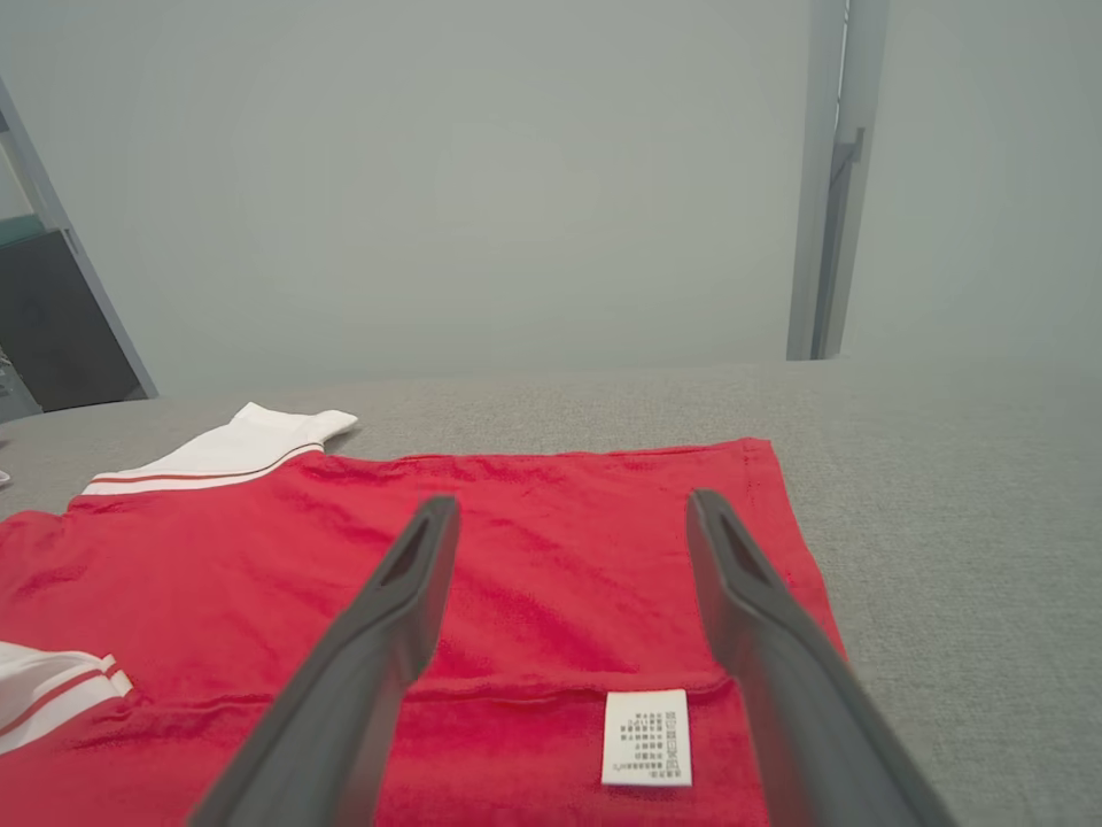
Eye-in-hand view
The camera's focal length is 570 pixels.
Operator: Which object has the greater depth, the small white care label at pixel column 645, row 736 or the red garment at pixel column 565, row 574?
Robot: The red garment.
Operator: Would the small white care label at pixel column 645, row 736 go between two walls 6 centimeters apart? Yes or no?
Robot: Yes.
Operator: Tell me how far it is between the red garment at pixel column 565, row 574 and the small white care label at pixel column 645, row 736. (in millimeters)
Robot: About 82 millimeters.
